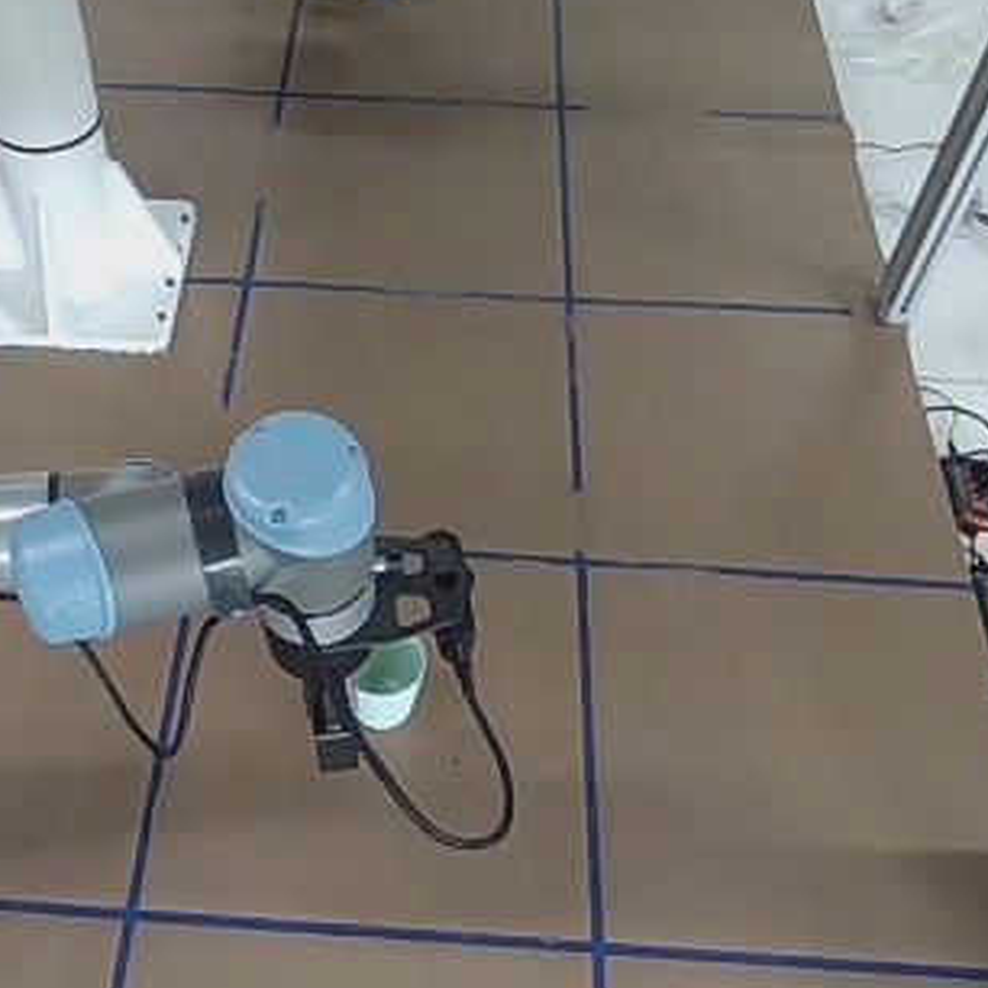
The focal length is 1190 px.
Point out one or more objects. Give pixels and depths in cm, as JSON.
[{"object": "white pedestal column with base", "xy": [72, 253], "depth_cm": 138.3}]
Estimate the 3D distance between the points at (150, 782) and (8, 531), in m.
0.422
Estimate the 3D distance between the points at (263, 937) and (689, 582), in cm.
56.2
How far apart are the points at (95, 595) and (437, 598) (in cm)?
22.8
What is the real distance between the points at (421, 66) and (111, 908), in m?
1.319
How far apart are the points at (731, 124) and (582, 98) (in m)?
0.212
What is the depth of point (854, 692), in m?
1.151
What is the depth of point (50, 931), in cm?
101.5
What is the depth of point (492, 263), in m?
1.506
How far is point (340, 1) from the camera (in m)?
1.855
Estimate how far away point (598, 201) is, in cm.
157.3
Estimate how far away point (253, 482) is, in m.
0.607
